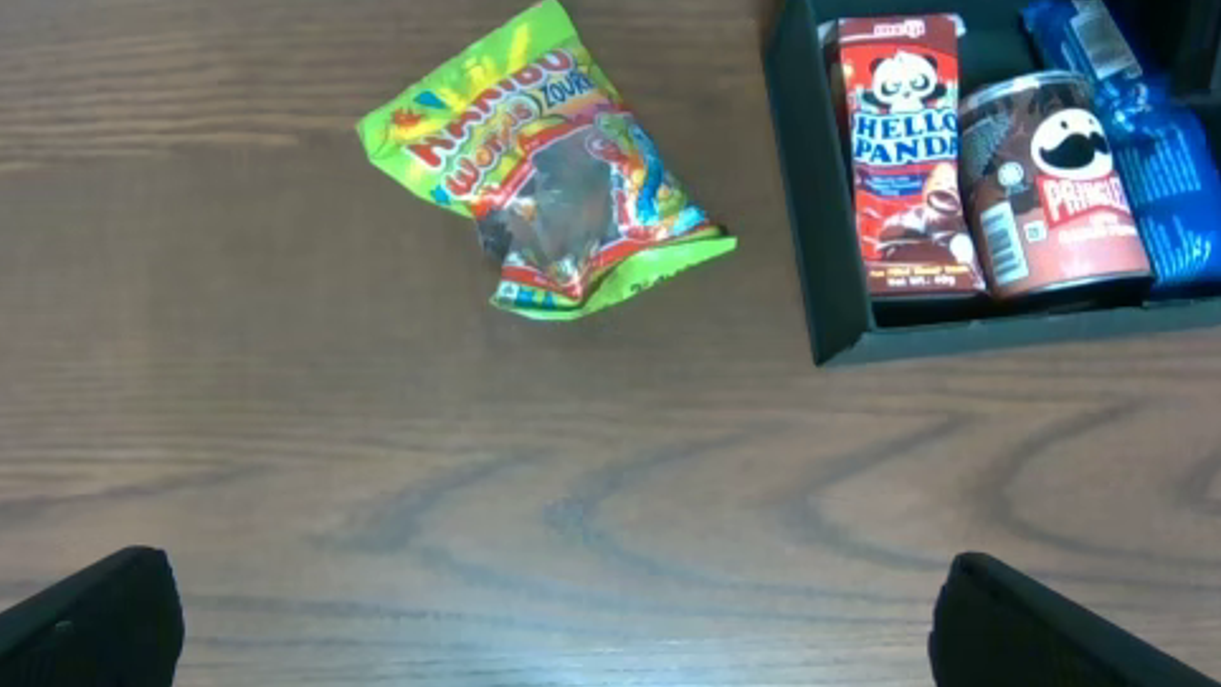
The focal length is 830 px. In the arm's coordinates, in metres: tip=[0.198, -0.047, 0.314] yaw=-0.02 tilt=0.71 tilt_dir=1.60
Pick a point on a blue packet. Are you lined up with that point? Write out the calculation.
Blue packet: pixel (1196, 247)
Going straight down, the gripper lands at: (573, 536)
Error right in the picture ~ 0.276 m
Error up in the picture ~ 0.124 m
Picture right, in the arm's axes = (cos(yaw), sin(yaw)) = (cos(-0.02), sin(-0.02)) = (1.000, -0.020)
Picture up, in the arm's axes = (-sin(yaw), cos(yaw)) = (0.020, 1.000)
Move = error right * picture right + error up * picture up = 0.276 * (1.000, -0.020) + 0.124 * (0.020, 1.000) = (0.278, 0.118) m
New position = tip + move = (0.198, -0.047) + (0.278, 0.118) = (0.476, 0.071) m
Distance to move = sqrt(0.278**2 + 0.118**2) = 0.302 m
Lined up (within 0.02 m)? 0.302 >= 0.02, so no
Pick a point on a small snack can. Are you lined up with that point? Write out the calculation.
Small snack can: pixel (1039, 183)
Going straight down, the gripper lands at: (573, 536)
Error right in the picture ~ 0.213 m
Error up in the picture ~ 0.155 m
Picture right, in the arm's axes = (cos(yaw), sin(yaw)) = (cos(-0.02), sin(-0.02)) = (1.000, -0.020)
Picture up, in the arm's axes = (-sin(yaw), cos(yaw)) = (0.020, 1.000)
Move = error right * picture right + error up * picture up = 0.213 * (1.000, -0.020) + 0.155 * (0.020, 1.000) = (0.216, 0.151) m
New position = tip + move = (0.198, -0.047) + (0.216, 0.151) = (0.414, 0.104) m
Distance to move = sqrt(0.216**2 + 0.151**2) = 0.264 m
Lined up (within 0.02 m)? 0.264 >= 0.02, so no
